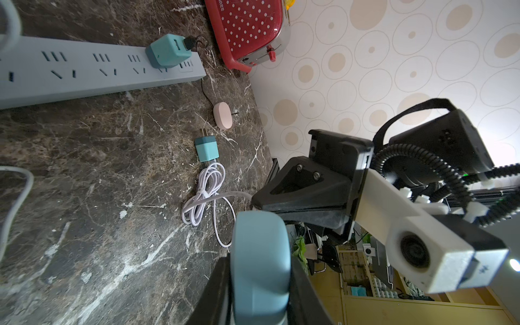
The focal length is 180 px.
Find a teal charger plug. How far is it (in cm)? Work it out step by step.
Location: (206, 148)
Opposite edges: (202, 128), (209, 160)
Span in the image = √((209 − 202)² + (160 − 128)²) = 33 px
Actual span ≈ 6.3 cm
Distance = focal length × actual span ÷ span in the image = 180 × 6.3 ÷ 33 = 34.4 cm
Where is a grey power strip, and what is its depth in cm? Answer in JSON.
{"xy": [49, 70], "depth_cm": 15.7}
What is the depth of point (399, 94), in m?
0.651
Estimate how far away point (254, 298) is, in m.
0.073
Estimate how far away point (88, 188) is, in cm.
19.3
